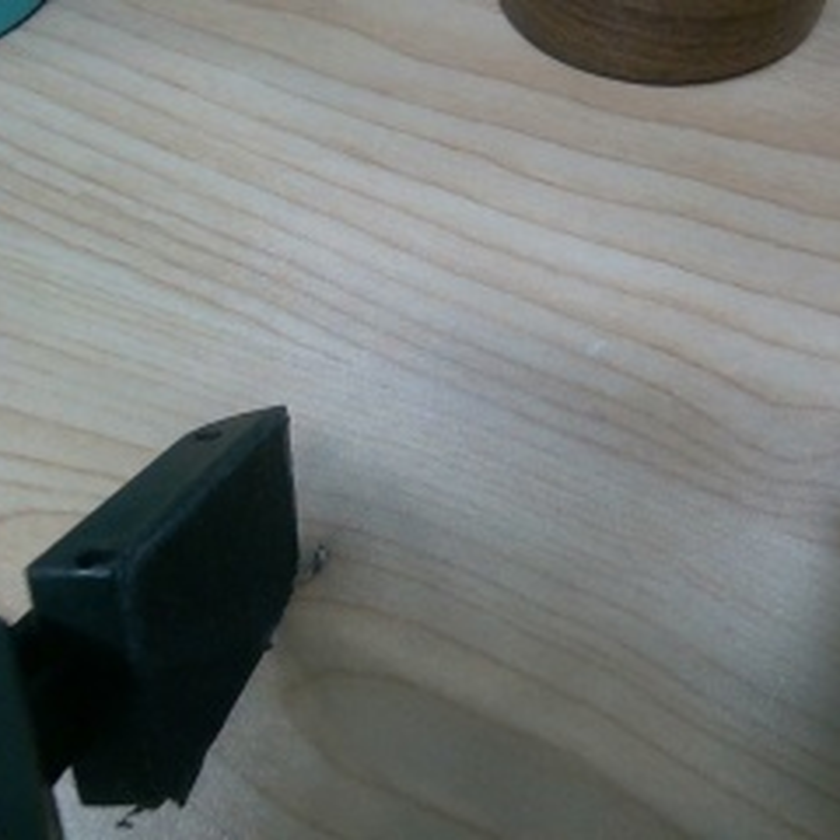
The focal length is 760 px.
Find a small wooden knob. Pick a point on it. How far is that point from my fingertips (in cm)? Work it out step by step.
Where the fingertips would meet: pixel (584, 464), depth ~ 11.2 cm
Small wooden knob: pixel (656, 43), depth ~ 13.6 cm
Ahead = object depth - fingertip depth = 13.6 - 11.2 = 2.4 cm
Right of the fingertips ~ 1.5 cm
Down from the fingertips ~ -7.4 cm
Straight-line distance = sqrt(ahead**2 + right**2 + down**2) = sqrt(2.4**2 + 1.5**2 + (-7.4)**2) = 7.9 cm
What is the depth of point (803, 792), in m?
0.09
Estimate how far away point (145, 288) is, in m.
0.12
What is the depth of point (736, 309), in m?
0.12
